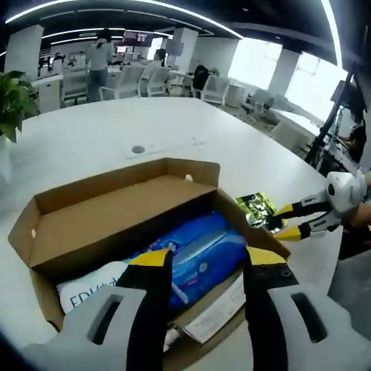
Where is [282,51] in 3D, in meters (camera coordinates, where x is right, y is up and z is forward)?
(2.874, 4.191, 3.123)

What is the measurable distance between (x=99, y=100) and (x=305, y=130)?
2.853 metres

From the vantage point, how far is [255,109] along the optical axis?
3724mm

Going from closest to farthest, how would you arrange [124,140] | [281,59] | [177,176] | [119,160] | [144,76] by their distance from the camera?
[177,176]
[119,160]
[124,140]
[144,76]
[281,59]

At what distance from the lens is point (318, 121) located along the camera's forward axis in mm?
3169

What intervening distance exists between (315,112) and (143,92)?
176.26 inches

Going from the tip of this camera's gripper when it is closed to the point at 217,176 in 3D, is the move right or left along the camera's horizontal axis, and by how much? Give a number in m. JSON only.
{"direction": "right", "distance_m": 0.039}

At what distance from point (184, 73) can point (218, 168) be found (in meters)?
4.088

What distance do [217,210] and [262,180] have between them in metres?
0.274

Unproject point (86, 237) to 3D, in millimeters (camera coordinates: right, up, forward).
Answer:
(-116, -60, 157)

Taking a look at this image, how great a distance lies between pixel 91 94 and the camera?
196.6cm

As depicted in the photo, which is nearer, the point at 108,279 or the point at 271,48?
the point at 108,279

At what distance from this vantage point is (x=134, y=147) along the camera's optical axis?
455mm

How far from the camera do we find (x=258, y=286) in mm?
60

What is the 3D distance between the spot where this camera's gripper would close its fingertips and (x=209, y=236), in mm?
100

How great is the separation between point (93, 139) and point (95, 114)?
256 millimetres

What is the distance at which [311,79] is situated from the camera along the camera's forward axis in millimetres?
2941

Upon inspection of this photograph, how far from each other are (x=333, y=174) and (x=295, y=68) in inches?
212.66

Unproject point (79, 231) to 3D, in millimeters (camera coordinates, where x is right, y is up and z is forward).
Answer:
(-136, -58, 171)

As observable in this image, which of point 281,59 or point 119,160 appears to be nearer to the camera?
point 119,160

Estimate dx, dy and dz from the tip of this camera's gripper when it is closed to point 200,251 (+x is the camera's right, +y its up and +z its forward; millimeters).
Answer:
(7, -38, 73)

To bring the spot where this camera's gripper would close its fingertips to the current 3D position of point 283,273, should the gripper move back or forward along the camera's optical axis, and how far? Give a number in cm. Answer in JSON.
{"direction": "back", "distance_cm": 6.3}

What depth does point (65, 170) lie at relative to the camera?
33.4 cm

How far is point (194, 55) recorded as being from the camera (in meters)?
5.172

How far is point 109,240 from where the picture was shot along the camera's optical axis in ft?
0.536

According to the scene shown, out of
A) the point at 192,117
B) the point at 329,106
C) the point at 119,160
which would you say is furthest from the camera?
the point at 329,106

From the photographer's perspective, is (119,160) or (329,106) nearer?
(119,160)
